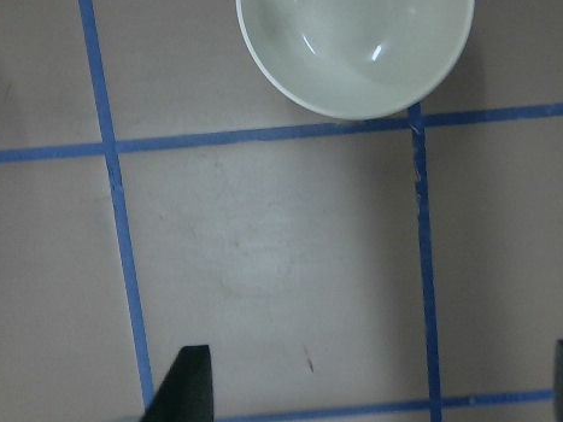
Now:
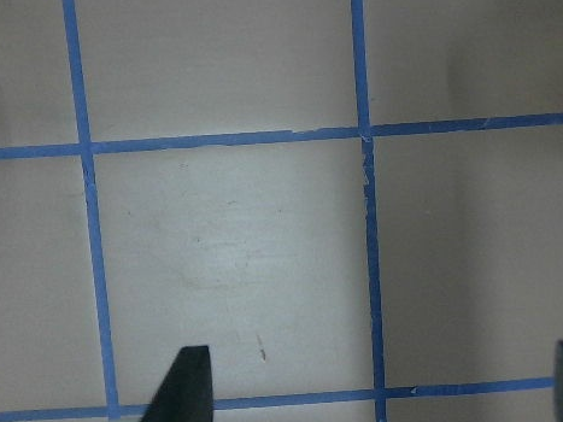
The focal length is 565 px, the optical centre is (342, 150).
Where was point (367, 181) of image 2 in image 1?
[418, 177]
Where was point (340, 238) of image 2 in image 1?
[391, 239]
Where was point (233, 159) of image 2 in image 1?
[272, 156]
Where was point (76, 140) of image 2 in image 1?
[99, 138]
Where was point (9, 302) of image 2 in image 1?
[31, 315]
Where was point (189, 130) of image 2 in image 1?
[224, 126]
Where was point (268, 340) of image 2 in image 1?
[313, 349]
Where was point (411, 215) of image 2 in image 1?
[469, 212]
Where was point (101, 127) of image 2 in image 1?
[126, 123]
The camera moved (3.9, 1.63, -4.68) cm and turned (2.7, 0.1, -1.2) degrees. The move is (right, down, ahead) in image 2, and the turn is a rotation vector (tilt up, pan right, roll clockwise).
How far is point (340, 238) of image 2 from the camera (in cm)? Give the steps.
Match in image 1: (391, 239)
Lens distortion: small
Without the rotation = (391, 239) rotated by (-2.7, -0.1, 1.2) degrees = (388, 268)
Disparity in x = 388 − 340 = 48 px
Pixels from centre = 388 − 342 = 46 px
Depth = (focal length × move right − pixels from centre × move ahead) ÷ disparity = (565 × 3.9 − 46 × (-4.68)) ÷ 48 = (2203.5 − (-215.28)) ÷ 48 = 2418.78 ÷ 48 = 50.4 cm
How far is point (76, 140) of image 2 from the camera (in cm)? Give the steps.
Match in image 1: (99, 138)
Lens distortion: small
Without the rotation = (99, 138) rotated by (-2.7, -0.1, 1.2) degrees = (98, 160)
Disparity in x = 98 − 76 = 22 px
Pixels from centre = 98 − 342 = -244 px
Depth = (focal length × move right − pixels from centre × move ahead) ÷ disparity = (565 × 3.9 − (-244) × (-4.68)) ÷ 22 = (2203.5 − 1141.92) ÷ 22 = 1061.58 ÷ 22 = 48.3 cm
